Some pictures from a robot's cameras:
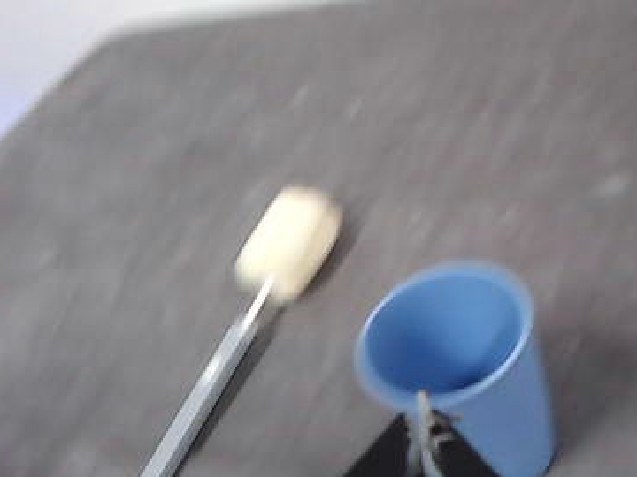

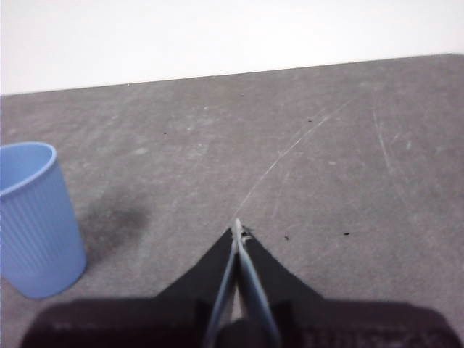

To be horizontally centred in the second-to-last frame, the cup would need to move left.
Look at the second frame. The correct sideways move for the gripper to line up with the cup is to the left.
